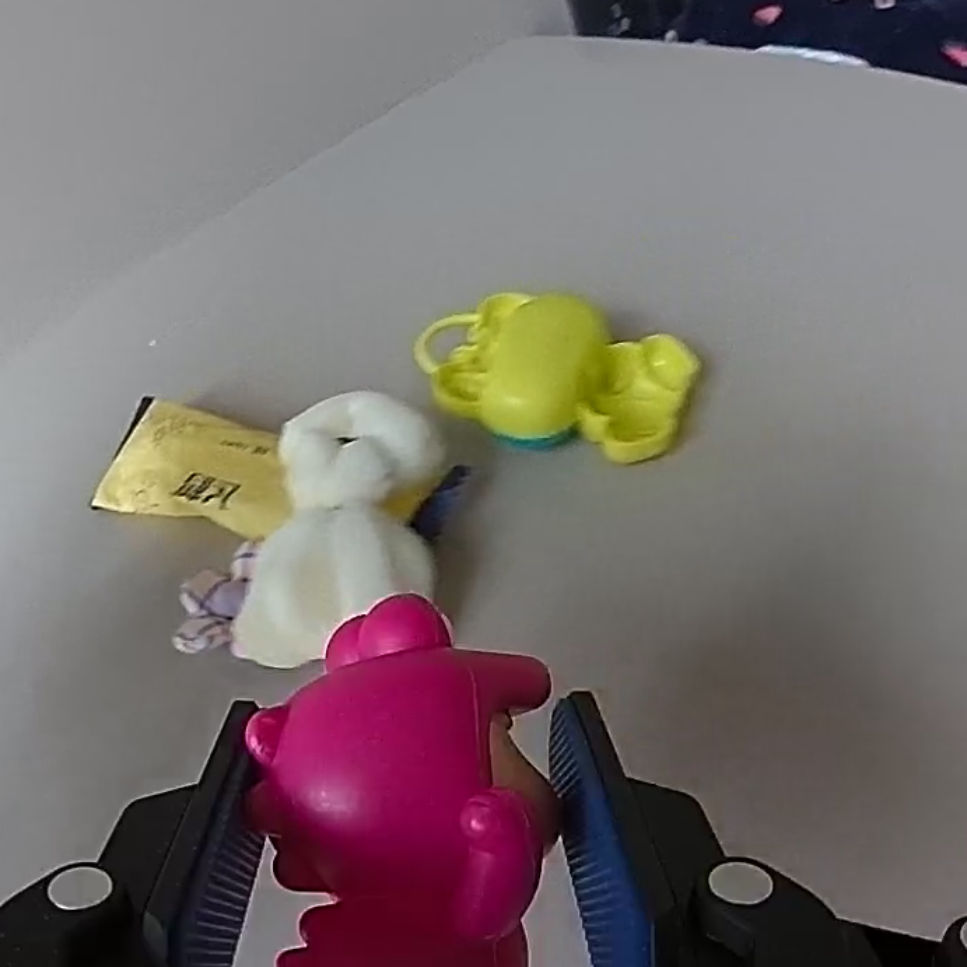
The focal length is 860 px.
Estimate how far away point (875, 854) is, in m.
0.14
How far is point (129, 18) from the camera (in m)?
0.39
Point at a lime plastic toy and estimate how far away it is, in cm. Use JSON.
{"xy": [552, 381], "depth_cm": 23.1}
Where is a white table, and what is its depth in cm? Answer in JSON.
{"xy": [901, 437], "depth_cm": 20.9}
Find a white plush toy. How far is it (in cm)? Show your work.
Location: (342, 535)
Edge pixels: (283, 519), (432, 557)
Size in the image = √((432 - 283)² + (557 - 519)²) = 154 px
Real size ≈ 3.7 cm
Depth = focal length · real size / size in the image = 860 · 3.7 / 154 = 20.7 cm
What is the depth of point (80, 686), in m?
0.25
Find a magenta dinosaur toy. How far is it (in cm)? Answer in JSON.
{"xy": [398, 829], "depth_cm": 9.5}
